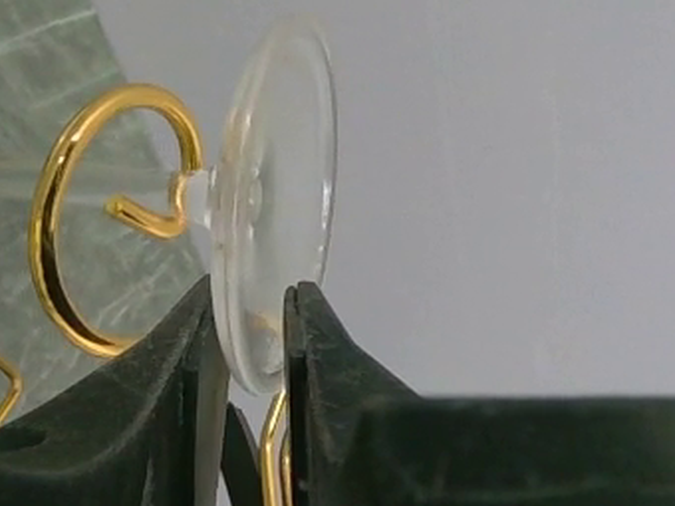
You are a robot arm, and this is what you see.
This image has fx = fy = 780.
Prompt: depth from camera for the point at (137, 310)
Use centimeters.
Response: 59.6 cm

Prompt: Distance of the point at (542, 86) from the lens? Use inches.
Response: 17.4 in

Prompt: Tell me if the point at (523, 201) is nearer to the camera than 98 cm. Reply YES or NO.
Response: YES

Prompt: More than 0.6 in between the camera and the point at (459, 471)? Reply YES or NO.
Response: YES

